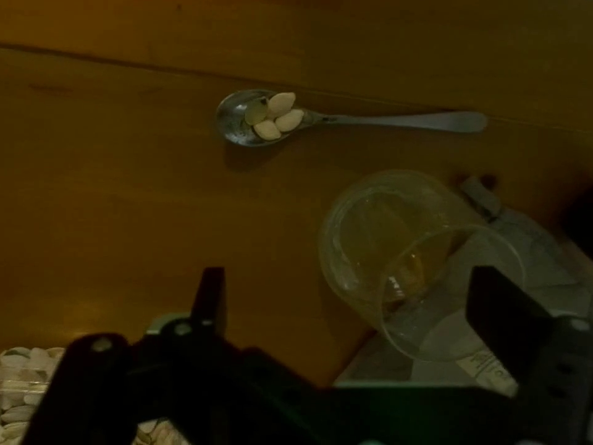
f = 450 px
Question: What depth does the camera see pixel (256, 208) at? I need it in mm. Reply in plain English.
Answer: The camera is 296 mm from pixel (256, 208).

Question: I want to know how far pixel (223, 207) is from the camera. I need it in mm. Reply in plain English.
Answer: The depth is 292 mm.

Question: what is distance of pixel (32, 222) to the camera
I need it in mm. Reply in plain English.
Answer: Pixel (32, 222) sits about 273 mm away.

